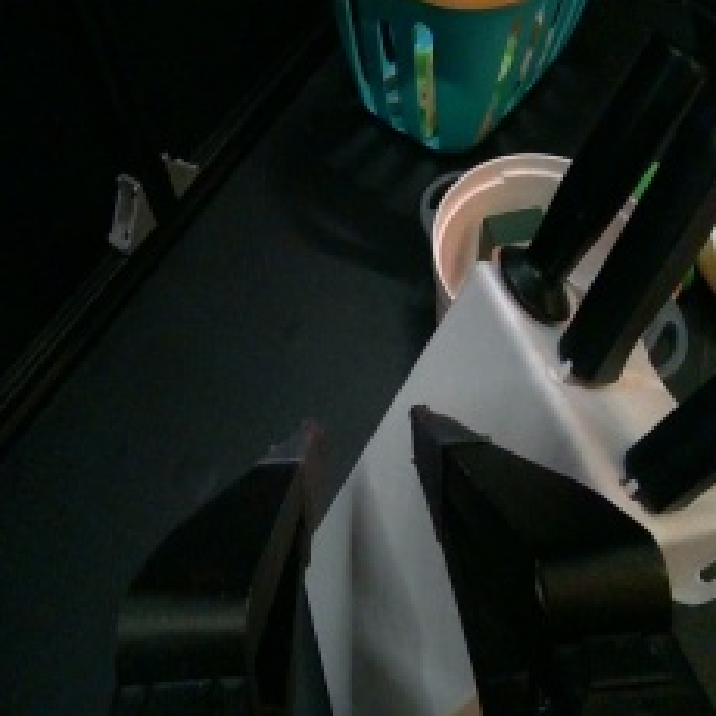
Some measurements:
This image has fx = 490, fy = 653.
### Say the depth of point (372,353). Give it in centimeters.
Point (372,353) sits about 30.6 centimeters away.

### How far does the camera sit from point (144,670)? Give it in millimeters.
I'd say 68 millimeters.

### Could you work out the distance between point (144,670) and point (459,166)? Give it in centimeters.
Somewhere around 36.3 centimeters.

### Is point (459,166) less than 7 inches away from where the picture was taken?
No

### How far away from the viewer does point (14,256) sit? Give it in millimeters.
Maybe 286 millimeters.

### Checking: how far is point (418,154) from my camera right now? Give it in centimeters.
It's about 39.0 centimeters away.

